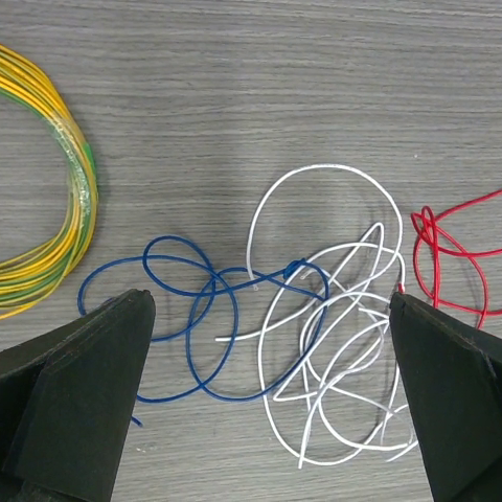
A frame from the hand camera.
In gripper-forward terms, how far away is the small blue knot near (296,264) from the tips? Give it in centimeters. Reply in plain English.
The forward offset of the small blue knot near (296,264) from the gripper's fingertips along the gripper's pointing direction is 5.0 centimeters.
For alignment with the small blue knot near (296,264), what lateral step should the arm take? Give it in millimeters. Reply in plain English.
The arm's lateral step to align the jaws with the small blue knot near (296,264) is 12 millimeters to the right.
